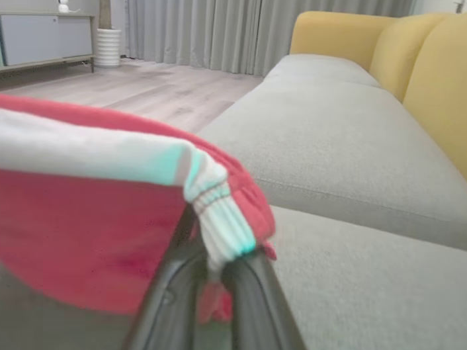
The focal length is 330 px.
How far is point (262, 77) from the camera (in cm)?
353.0
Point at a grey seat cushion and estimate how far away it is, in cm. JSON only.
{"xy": [342, 160], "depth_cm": 57.4}
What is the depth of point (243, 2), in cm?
341.8
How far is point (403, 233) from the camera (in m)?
0.48
